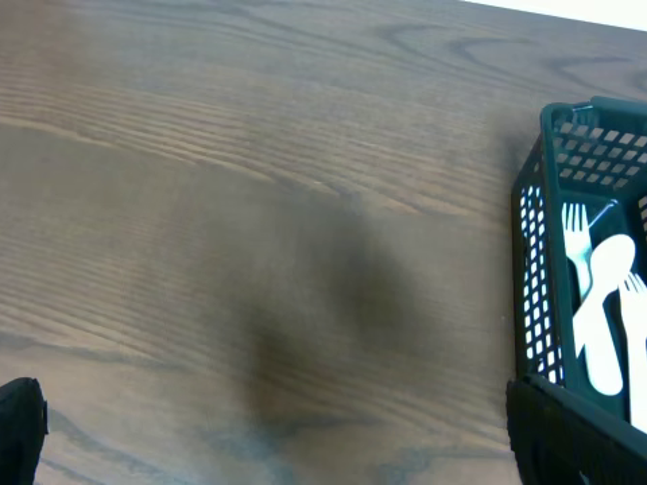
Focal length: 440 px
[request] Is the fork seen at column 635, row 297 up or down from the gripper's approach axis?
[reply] Down.
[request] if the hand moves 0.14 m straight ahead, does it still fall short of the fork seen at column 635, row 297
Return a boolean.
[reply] True
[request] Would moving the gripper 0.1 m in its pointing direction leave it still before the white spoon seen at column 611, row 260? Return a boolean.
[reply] True
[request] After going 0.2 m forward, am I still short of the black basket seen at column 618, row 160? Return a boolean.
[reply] True
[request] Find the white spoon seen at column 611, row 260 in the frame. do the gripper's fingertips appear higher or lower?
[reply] Lower.
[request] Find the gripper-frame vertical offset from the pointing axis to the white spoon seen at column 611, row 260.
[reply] Down 0.094 m.
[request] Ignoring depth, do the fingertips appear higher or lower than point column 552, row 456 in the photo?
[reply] Higher.
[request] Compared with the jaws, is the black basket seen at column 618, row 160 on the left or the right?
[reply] Right.
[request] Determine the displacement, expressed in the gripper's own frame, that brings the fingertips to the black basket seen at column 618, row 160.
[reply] Right 0.273 m, down 0.027 m, forward 0.291 m.
